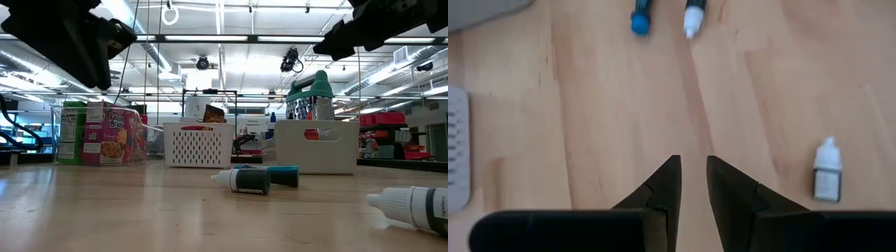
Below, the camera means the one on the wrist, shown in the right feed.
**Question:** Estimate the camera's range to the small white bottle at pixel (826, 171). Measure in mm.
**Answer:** approximately 168 mm

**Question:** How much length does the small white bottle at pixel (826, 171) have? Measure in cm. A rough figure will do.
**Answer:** approximately 5 cm

